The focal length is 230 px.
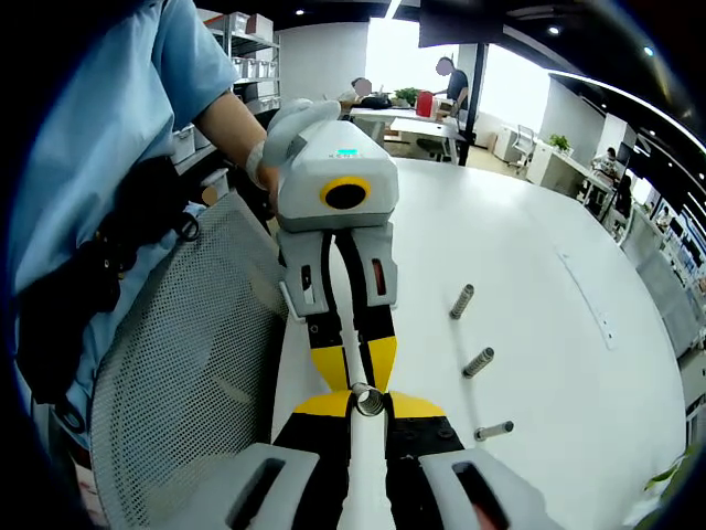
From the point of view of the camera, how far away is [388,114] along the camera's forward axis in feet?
6.287

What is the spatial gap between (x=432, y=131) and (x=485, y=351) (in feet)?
3.175

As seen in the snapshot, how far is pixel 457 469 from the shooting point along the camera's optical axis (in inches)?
1.80

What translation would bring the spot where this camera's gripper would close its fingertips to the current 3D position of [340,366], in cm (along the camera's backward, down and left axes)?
(-2.0, -0.5, 1.8)

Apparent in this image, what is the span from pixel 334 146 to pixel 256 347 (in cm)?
25.5

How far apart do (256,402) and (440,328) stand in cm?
25.4

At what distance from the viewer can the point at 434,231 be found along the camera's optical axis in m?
0.437

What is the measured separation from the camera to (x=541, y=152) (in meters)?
2.378

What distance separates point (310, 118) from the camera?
0.111 metres

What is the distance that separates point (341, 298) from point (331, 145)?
0.767 feet

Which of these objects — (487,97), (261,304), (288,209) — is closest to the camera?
(288,209)

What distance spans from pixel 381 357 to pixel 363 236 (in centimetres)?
8.6

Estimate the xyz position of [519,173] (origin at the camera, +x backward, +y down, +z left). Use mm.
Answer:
(-3118, -1847, -2737)

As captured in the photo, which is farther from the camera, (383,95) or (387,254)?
(383,95)

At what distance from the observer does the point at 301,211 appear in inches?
5.17

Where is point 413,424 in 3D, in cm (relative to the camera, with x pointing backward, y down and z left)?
(-7.7, 5.6, -2.0)

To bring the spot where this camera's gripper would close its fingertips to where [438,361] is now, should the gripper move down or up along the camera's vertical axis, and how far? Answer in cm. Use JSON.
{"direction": "down", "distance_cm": 3.8}

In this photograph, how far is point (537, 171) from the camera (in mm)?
2558

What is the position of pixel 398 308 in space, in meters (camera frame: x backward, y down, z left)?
(-0.313, 0.039, -0.049)

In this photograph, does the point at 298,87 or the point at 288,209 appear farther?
the point at 298,87

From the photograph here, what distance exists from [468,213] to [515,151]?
4.280 meters

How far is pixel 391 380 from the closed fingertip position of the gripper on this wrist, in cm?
13.4

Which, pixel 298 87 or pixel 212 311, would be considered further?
pixel 298 87

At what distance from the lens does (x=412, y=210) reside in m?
0.486

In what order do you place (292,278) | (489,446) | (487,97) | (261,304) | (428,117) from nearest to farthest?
1. (292,278)
2. (489,446)
3. (261,304)
4. (428,117)
5. (487,97)

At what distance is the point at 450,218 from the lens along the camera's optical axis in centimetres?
47.6

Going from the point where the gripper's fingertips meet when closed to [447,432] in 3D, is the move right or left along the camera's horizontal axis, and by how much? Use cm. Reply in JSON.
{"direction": "right", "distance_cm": 2.7}
